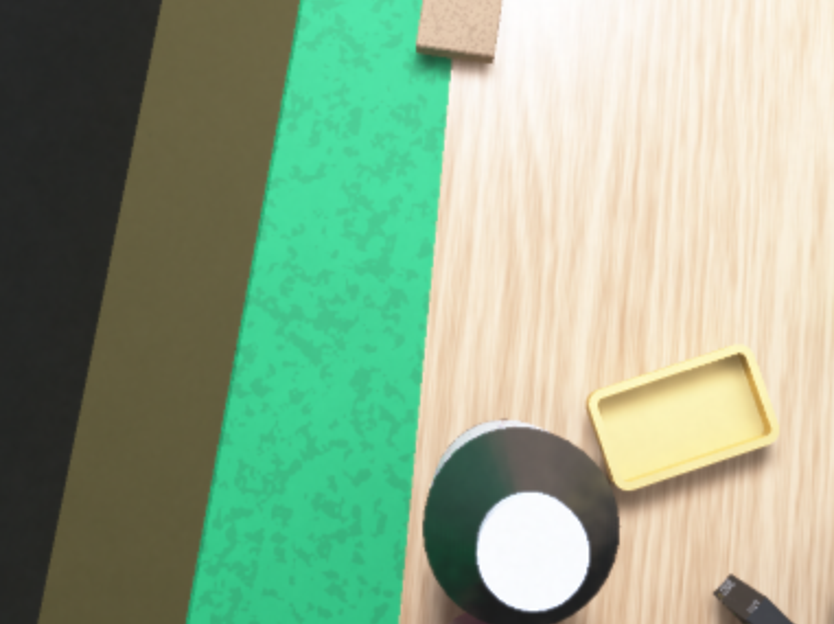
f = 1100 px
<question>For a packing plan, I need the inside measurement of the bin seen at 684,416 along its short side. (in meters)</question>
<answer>0.04</answer>
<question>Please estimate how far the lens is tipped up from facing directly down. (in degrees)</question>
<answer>5</answer>
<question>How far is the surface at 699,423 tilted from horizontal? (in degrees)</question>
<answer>0</answer>
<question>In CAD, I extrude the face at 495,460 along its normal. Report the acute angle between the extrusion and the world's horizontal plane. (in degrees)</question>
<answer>26</answer>
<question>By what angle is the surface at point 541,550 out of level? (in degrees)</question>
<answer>0</answer>
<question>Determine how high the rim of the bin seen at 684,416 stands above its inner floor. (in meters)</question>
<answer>0.01</answer>
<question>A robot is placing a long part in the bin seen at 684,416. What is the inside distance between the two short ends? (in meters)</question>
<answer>0.07</answer>
